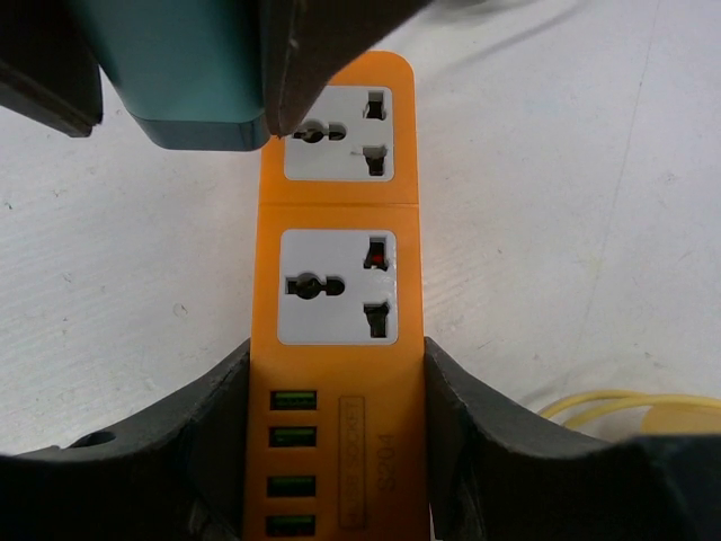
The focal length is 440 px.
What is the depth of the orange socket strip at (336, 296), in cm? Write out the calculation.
Real size ≈ 4.7 cm
Edges: (255, 296), (420, 296)
Size in the image = 420 - 255 = 165 px
Distance = focal length · real size / size in the image = 440 · 4.7 / 165 = 12.5 cm
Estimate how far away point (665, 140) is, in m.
0.195
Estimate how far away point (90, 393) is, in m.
0.143
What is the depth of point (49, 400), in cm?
14.1
